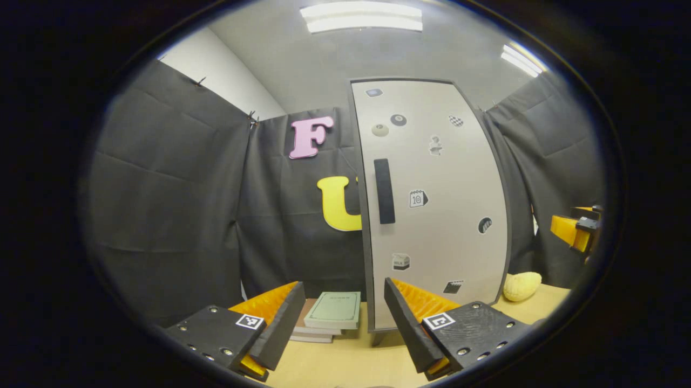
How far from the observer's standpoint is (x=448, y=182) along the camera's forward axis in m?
0.361

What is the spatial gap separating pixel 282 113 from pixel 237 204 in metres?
2.163

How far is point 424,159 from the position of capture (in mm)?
380

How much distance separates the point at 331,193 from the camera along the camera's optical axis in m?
0.918

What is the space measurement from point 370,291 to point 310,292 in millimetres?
642

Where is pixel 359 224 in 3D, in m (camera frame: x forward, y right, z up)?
(0.849, 0.073, -0.167)

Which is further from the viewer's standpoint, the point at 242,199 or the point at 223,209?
the point at 242,199

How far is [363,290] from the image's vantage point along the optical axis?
77.8cm

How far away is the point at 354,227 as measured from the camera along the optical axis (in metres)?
0.851

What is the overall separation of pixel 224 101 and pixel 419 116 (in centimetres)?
123.8

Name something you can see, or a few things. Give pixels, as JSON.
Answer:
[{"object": "counter", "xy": [345, 367]}, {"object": "cabinet door", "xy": [438, 205]}]

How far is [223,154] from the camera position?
2.794 ft

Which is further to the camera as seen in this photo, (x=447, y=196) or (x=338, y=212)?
(x=338, y=212)

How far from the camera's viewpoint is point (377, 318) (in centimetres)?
31.1

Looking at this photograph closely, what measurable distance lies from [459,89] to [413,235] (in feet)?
1.802

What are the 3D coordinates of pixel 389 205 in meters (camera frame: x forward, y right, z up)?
(0.361, 0.096, -0.023)

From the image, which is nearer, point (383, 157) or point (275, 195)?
point (383, 157)

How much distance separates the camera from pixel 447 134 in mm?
386
